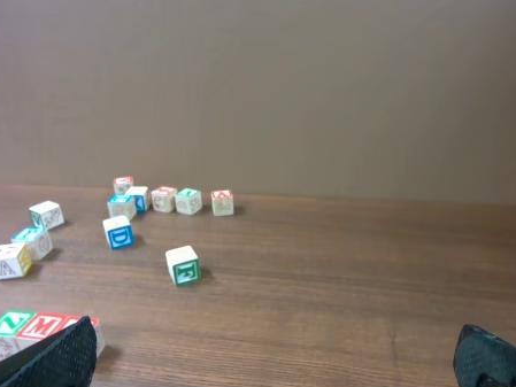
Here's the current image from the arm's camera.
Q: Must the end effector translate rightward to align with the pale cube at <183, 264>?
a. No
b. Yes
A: a
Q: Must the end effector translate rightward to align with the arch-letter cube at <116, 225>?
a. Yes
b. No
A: b
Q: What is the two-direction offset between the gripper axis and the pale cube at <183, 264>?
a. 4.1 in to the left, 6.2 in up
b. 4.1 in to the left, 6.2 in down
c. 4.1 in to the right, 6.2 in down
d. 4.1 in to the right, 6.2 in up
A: b
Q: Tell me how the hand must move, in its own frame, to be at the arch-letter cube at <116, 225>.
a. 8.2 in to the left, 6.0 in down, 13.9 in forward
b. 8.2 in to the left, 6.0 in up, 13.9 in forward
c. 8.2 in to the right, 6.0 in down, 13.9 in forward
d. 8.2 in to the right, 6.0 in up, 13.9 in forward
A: a
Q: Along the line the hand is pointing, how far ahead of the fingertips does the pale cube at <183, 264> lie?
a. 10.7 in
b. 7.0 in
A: a
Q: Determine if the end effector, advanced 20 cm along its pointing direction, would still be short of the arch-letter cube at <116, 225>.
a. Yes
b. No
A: a
